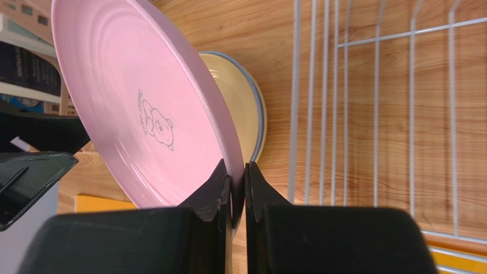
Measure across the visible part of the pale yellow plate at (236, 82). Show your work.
True size ≈ 14.1 cm
Opposite edges: (222, 53), (262, 149)
Size in the image = sqrt((262 - 222)^2 + (149 - 53)^2) = 104 px
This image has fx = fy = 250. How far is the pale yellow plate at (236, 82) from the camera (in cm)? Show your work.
Distance = focal length * true size / size in the image = 250 * 14.1 / 104 = 33.9 cm
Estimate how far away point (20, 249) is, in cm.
70.9
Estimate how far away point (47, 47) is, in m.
0.427
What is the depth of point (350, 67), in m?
0.287
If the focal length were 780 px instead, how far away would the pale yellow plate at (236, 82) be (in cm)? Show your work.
Distance = focal length * true size / size in the image = 780 * 14.1 / 104 = 105.8 cm
